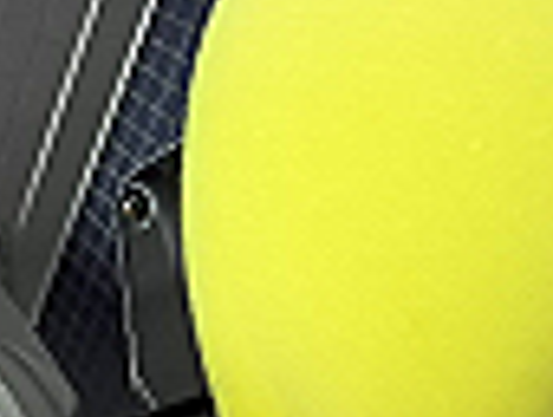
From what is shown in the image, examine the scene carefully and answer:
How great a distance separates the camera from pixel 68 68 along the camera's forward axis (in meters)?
1.040

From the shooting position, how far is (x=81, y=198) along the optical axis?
1.108m

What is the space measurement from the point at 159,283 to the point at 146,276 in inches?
0.89

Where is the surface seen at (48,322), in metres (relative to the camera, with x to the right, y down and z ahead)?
(-0.461, 0.233, 1.161)

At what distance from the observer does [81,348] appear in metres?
1.102

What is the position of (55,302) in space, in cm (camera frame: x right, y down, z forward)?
(-44.4, 19.1, 115.3)

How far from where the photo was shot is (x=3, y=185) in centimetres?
104.3

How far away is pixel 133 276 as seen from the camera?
0.681 metres

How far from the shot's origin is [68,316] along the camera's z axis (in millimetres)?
1125

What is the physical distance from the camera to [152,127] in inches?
39.49

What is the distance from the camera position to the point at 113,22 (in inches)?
40.56

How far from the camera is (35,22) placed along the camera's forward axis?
3.174ft

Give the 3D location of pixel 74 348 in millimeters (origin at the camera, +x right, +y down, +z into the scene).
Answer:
(-394, 275, 1113)
